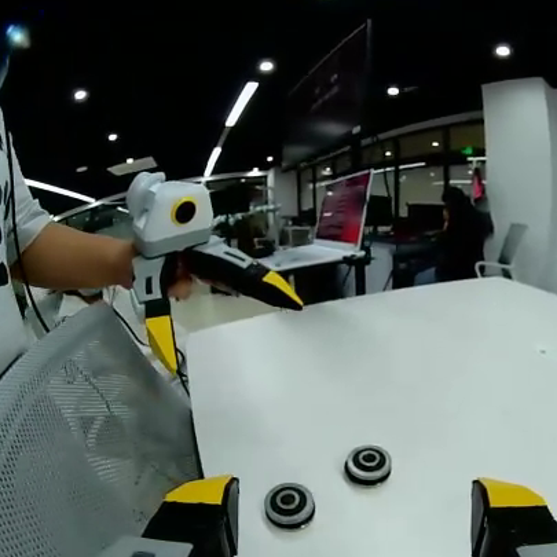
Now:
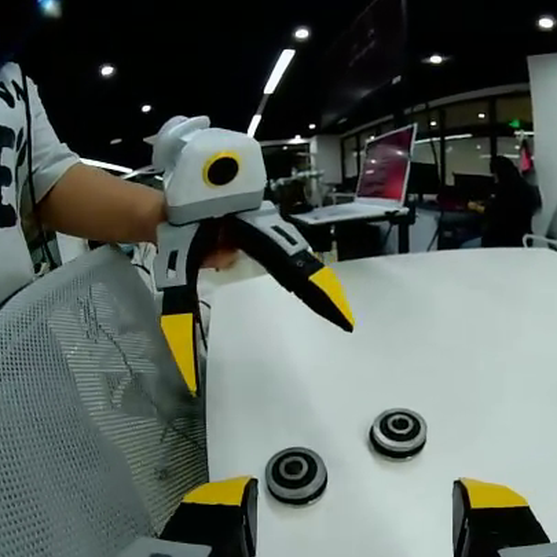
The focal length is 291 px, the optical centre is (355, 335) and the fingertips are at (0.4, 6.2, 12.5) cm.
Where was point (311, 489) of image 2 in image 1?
[302, 516]
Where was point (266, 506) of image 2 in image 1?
[265, 532]
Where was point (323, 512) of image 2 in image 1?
[313, 533]
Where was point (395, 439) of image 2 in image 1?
[366, 470]
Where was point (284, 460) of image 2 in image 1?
[279, 493]
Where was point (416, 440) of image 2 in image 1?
[383, 470]
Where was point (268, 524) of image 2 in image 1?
[265, 544]
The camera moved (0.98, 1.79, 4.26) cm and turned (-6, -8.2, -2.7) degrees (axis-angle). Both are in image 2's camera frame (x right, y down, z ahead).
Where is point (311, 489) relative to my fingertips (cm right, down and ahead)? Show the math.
Match in image 1: (302, 516)
Lens distortion: too large to triangulate
Depth by eye ~ 16.6 cm
Right of the camera ~ -2.8 cm
Down from the camera ~ 9.8 cm
Offset = (right, down, depth) - fingertips = (-2.8, 9.8, 16.6) - (0.4, 6.2, 12.5) = (-3.2, 3.6, 4.1) cm
Would the fingertips close on that exact spot? no
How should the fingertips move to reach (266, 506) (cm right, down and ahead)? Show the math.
Match in image 1: (265, 532)
Lens distortion: too large to triangulate
Depth by eye ~ 16.8 cm
Right of the camera ~ -6.1 cm
Down from the camera ~ 11.7 cm
Offset = (right, down, depth) - fingertips = (-6.1, 11.7, 16.8) - (0.4, 6.2, 12.5) = (-6.5, 5.5, 4.3) cm
Would the fingertips close on that exact spot? no
